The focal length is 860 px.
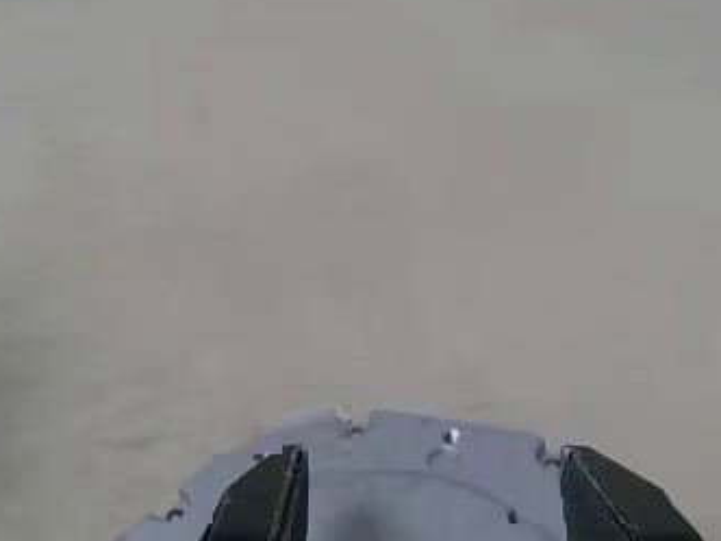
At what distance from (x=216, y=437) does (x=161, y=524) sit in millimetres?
74

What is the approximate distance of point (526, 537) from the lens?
100 millimetres

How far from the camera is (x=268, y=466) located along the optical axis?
0.088m

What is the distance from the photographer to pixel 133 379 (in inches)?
7.64

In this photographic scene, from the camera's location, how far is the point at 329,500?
0.354ft

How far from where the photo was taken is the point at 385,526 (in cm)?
10.4

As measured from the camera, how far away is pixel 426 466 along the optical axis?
0.109 meters

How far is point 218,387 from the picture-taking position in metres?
0.188

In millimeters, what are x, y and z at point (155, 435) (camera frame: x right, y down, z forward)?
(-44, 35, 179)

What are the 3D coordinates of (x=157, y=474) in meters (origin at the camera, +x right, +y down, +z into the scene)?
(-0.041, 0.041, 0.170)

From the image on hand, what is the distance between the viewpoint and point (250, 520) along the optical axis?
76 mm

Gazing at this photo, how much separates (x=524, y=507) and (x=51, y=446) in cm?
11.7

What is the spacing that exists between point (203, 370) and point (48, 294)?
0.195ft

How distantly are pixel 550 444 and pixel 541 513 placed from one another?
0.203ft

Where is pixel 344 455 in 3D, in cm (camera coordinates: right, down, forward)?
(-0.2, 2.4, 11.2)

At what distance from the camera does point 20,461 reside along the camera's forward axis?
0.178 metres
